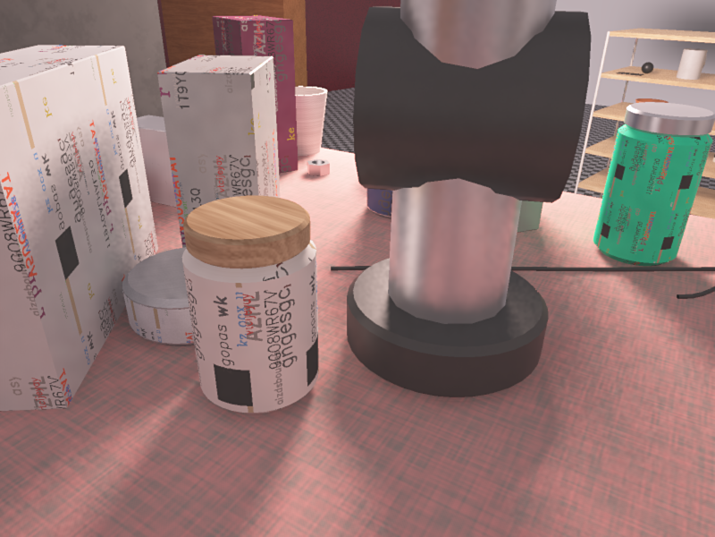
| closer one (the nut located at (318, 167), the box located at (220, 129)) | The box |
| closer one (the point at (290, 67), the jar located at (252, 302)) | The jar located at (252, 302) |
| closer one (the point at (528, 110), the point at (289, 431)) | The point at (528, 110) |
| closer one (the point at (205, 308), the point at (387, 328)) | The point at (205, 308) |
| true distance the nut located at (318, 167) to the jar located at (252, 302) | 429 mm |
